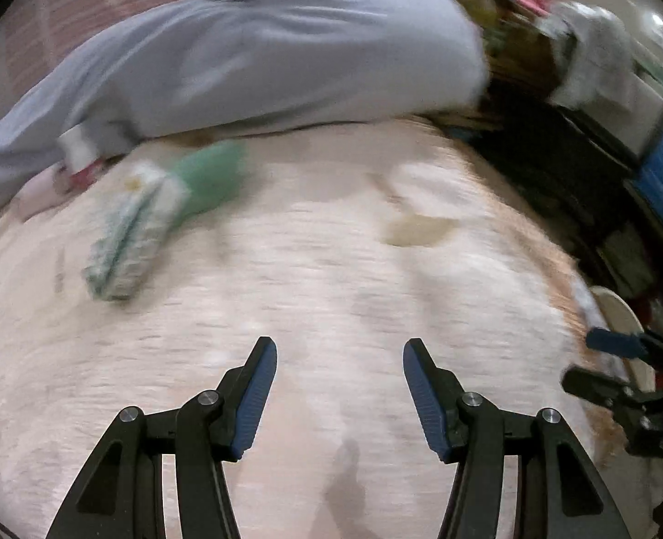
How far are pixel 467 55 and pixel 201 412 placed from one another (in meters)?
0.400

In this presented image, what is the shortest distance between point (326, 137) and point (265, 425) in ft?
0.916

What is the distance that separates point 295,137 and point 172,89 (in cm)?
15.9

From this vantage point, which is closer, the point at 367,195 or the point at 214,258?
the point at 214,258

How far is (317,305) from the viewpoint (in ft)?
0.670

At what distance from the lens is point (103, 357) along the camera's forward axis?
6.84 inches

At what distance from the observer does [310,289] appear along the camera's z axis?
21.2cm

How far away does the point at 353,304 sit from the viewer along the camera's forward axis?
0.665 ft

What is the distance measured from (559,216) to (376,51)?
134.0 cm

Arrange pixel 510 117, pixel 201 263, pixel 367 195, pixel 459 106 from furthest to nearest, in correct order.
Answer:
pixel 510 117, pixel 459 106, pixel 367 195, pixel 201 263

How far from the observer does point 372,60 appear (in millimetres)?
216

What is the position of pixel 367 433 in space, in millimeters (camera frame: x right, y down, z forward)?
(21, 96, 146)

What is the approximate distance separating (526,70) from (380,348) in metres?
1.317

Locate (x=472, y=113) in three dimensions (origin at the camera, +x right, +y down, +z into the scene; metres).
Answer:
(0.572, -0.646, 0.925)

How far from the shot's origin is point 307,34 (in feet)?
0.635

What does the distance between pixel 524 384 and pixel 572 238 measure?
1.268 m

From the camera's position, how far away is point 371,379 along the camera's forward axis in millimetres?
167

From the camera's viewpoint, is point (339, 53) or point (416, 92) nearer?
point (339, 53)

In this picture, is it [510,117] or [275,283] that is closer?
[275,283]

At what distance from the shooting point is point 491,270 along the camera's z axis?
212 millimetres

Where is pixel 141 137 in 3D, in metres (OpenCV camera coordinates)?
(-0.261, -0.182, 0.291)

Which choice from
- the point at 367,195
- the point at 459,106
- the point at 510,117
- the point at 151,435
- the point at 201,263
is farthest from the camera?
the point at 510,117

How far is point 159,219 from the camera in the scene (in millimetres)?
198
